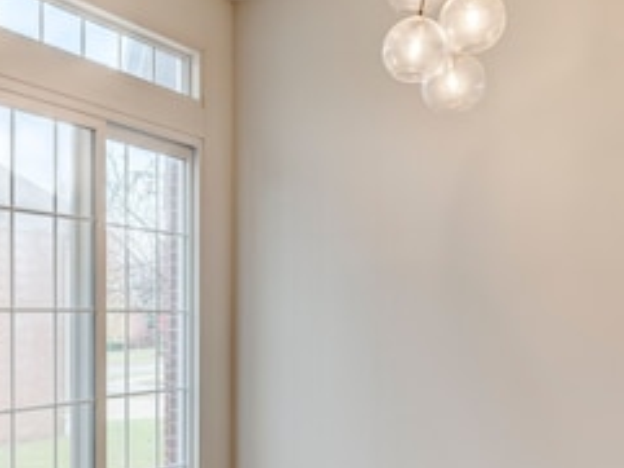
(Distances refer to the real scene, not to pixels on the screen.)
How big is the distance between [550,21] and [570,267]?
102 centimetres

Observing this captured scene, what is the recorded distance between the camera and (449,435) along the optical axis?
148 inches

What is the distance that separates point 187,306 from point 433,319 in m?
1.18

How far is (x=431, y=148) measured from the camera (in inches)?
154

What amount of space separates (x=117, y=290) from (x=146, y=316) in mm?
249

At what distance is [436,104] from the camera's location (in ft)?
9.46

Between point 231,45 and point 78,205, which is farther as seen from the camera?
point 231,45

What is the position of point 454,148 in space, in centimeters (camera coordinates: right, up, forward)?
(60, 36, 386)

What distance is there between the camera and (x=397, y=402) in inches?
153

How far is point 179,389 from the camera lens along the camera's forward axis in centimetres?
404

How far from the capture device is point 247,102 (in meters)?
4.40

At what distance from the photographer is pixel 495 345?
146 inches

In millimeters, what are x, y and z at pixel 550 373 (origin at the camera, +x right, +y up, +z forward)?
(967, -594, 3608)

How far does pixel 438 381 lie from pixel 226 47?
2001 mm

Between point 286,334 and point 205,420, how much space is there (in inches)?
23.1

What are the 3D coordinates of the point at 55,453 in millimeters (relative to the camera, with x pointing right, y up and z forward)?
(-1039, -890, 3207)

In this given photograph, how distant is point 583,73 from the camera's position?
3664 mm

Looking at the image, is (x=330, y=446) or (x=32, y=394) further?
(x=330, y=446)

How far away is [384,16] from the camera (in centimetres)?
411

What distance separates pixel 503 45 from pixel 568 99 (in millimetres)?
364
